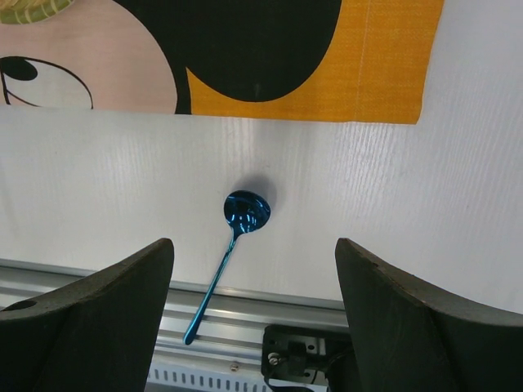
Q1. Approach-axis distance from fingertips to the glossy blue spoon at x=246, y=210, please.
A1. 7.9cm.

